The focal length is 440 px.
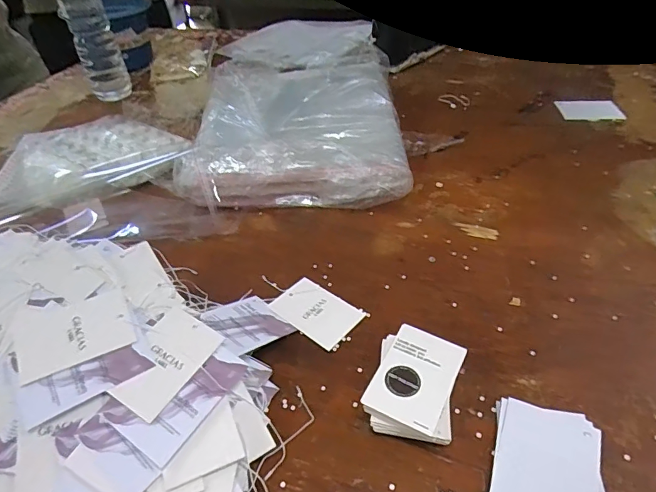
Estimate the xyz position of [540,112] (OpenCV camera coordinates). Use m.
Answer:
(0.371, -0.234, 0.766)

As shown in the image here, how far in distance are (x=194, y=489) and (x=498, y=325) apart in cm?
31.4

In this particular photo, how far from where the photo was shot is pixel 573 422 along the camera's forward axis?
0.357m

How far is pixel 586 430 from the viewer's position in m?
0.351

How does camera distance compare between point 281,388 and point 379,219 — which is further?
point 379,219

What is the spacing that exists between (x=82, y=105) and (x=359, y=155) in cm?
66.5

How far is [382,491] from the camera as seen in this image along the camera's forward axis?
334mm

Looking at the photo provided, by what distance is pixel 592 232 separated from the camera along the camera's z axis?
1.754 ft

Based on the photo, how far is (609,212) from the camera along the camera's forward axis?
0.561 m

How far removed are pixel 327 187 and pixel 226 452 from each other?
0.360 m

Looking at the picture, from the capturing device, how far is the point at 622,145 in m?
0.669

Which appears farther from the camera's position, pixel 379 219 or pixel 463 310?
pixel 379 219

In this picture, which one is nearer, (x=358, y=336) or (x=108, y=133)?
(x=358, y=336)

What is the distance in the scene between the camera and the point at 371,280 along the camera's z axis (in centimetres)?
49.9

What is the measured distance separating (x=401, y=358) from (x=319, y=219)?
25.7 cm

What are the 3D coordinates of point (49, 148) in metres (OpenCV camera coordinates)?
(-0.431, -0.151, 0.678)

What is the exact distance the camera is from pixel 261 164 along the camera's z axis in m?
0.590

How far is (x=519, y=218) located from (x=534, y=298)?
0.442ft

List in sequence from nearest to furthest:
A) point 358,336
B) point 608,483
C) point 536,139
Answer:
point 608,483, point 358,336, point 536,139

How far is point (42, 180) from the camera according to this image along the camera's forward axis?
0.640 meters

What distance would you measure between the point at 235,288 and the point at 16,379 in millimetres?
215

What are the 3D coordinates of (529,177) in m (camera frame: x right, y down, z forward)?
(0.286, -0.097, 0.625)

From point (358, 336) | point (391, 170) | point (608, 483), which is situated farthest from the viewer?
point (391, 170)
